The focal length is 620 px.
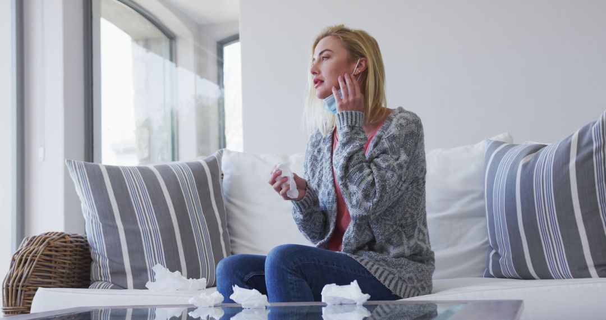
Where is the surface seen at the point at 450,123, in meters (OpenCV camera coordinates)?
(0.60, -0.15, 2.49)

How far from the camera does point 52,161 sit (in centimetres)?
318

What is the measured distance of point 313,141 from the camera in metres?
1.85

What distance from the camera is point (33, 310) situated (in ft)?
5.62

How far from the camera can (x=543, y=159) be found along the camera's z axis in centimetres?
173

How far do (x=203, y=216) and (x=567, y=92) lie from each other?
1.43 m

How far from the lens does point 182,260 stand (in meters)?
1.95

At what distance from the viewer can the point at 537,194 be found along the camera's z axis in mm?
1710

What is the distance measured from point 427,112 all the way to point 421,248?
3.55 feet

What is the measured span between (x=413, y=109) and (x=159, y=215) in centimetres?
114

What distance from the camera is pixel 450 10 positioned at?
2512 mm

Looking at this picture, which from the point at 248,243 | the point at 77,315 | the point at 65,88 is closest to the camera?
the point at 77,315

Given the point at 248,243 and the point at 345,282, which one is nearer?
the point at 345,282

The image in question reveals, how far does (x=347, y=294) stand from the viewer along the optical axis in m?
1.06

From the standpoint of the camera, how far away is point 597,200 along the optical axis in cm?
163

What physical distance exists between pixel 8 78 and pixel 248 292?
2.65 meters

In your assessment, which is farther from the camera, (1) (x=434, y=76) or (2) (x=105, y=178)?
(1) (x=434, y=76)

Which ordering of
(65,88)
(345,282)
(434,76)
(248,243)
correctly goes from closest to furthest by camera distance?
(345,282), (248,243), (434,76), (65,88)

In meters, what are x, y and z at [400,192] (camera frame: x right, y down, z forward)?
(0.24, 0.08, 1.51)

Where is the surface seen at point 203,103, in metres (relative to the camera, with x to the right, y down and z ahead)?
(-0.52, -0.30, 3.25)

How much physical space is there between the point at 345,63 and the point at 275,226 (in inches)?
25.7

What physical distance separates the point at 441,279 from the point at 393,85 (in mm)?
956

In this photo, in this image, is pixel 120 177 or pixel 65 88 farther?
pixel 65 88
